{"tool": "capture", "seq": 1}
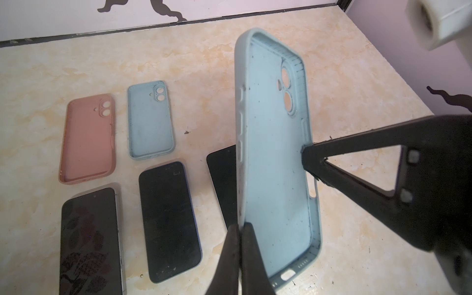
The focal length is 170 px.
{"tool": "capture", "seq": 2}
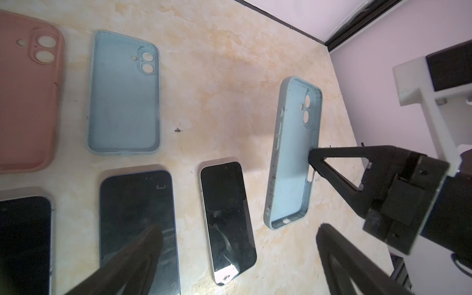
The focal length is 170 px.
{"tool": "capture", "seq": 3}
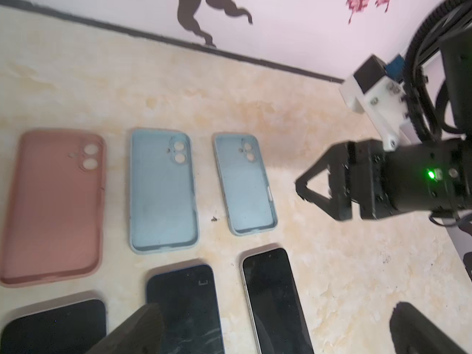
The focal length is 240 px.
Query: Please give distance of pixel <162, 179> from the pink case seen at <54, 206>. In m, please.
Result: about 0.106 meters
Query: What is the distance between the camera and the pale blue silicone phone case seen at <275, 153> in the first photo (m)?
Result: about 0.115 meters
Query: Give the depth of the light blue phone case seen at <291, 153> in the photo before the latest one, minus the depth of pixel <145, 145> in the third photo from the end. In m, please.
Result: -0.107 meters
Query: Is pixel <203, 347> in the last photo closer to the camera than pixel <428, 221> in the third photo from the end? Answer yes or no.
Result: no
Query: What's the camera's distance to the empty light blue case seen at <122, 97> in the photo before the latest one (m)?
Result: about 0.208 meters
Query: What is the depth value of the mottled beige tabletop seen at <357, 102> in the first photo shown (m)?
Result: about 0.386 meters
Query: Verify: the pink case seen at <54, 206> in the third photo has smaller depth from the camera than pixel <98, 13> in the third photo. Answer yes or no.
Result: yes
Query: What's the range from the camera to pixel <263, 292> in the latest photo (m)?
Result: about 0.307 meters
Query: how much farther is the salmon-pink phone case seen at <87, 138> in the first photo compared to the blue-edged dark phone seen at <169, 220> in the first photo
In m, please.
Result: about 0.040 meters
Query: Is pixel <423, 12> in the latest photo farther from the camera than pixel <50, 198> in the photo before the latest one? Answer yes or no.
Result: yes
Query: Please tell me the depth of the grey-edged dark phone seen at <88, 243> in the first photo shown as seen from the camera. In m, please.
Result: about 0.223 meters
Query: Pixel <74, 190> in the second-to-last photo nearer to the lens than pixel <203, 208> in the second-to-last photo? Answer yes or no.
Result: yes
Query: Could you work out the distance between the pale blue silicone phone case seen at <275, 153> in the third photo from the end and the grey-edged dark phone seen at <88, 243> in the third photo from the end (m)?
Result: about 0.282 meters
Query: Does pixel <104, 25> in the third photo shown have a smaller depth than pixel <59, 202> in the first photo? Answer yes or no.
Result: no
